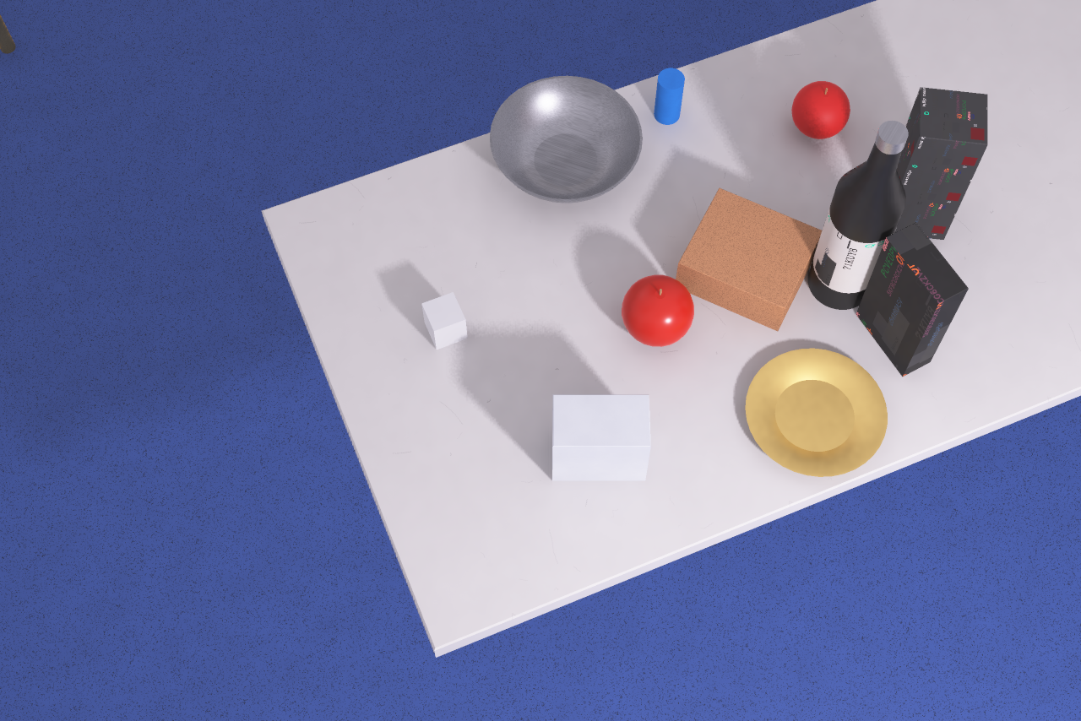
Q1. Tell me if the box at 910,299 is beyond 0.6 m from the camera. (Y/N)
A1. Y.

Q2. Range to the bottle at 860,222?
A2. 1.56 m.

Q3. closer to camera: the cylinder at 669,96 or pixel 810,515?
A3. The cylinder at 669,96.

Q4. Tell me: the plate at 816,412 or pixel 472,130, which is nearer the camera?
A4. The plate at 816,412.

